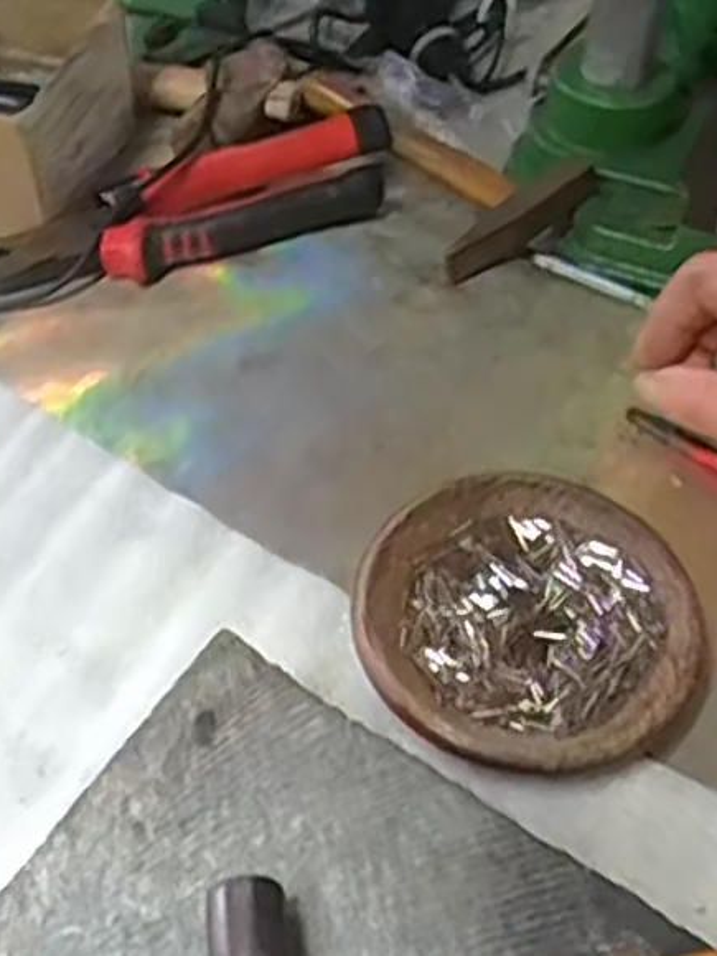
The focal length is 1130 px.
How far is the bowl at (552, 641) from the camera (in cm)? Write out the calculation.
Edges: (350, 623), (705, 623)
Physical size across the line of sight ≈ 11.9 cm
Size in the image = 705 − 350 = 355 px
Distance = focal length × physical size ÷ size in the image = 1130 × 11.9 ÷ 355 = 37.9 cm
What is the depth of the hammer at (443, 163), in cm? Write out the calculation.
Edges: (286, 95), (594, 194)
Physical size across the line of sight ≈ 16.1 cm
Size in the image = √((594 − 286)² + (194 − 95)²) = 324 px
Distance = focal length × physical size ÷ size in the image = 1130 × 16.1 ÷ 324 = 56.2 cm
